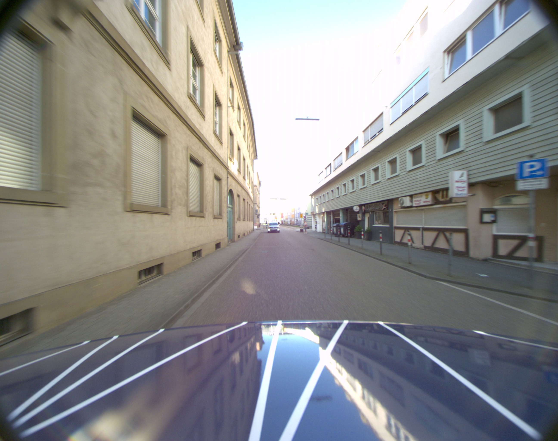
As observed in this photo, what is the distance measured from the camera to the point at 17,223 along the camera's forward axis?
2368 mm

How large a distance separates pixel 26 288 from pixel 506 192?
40.2 ft

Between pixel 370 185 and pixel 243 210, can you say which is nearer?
pixel 370 185

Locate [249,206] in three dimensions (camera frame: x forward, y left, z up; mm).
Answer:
(24782, 3833, 2045)

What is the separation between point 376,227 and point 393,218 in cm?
195

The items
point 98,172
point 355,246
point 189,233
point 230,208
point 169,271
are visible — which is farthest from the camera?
point 230,208

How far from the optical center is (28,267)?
2475 mm

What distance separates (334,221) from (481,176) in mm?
18066

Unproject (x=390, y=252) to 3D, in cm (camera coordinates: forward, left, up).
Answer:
(1017, -573, -156)

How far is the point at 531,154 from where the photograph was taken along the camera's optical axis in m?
5.54

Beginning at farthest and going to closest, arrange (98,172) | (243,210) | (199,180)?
(243,210) > (199,180) > (98,172)

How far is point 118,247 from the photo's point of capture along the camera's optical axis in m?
3.87

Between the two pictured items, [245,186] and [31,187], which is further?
[245,186]

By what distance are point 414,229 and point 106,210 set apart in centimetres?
1253

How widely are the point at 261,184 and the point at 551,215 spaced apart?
202ft

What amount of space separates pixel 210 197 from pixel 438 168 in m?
10.4

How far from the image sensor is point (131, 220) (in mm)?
4206

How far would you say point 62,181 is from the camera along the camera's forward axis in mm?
2863

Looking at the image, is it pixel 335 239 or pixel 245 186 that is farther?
pixel 245 186

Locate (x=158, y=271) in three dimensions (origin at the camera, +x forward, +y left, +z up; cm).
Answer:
(523, 324, -130)

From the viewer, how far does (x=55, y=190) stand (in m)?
2.74

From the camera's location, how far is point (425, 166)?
9.32m

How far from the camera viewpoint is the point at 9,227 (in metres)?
2.30
